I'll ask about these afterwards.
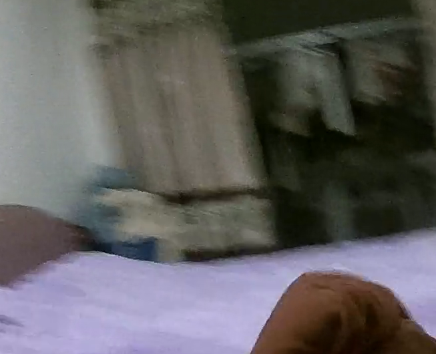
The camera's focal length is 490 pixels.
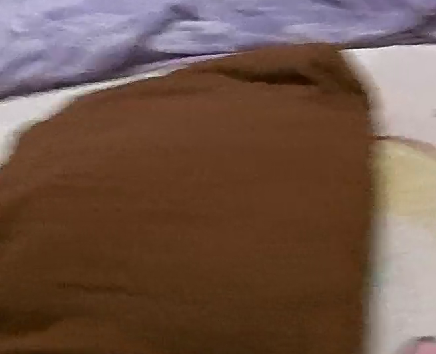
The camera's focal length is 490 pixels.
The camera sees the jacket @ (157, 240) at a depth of 0.19 m.
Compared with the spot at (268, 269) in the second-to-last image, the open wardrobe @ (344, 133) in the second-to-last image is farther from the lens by 1.46 m.
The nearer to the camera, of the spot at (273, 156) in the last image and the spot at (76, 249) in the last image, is the spot at (76, 249) in the last image.
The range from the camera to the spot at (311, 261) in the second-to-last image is 1.75 m.
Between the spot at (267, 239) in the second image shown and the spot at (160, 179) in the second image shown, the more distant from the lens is the spot at (160, 179) in the second image shown.
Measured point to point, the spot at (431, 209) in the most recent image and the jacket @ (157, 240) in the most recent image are 0.21 m apart.
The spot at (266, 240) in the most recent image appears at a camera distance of 0.19 m.
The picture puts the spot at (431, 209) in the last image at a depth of 0.31 m.
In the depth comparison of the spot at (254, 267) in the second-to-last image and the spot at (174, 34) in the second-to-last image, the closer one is the spot at (254, 267) in the second-to-last image.
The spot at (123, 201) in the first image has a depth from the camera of 2.70 m.
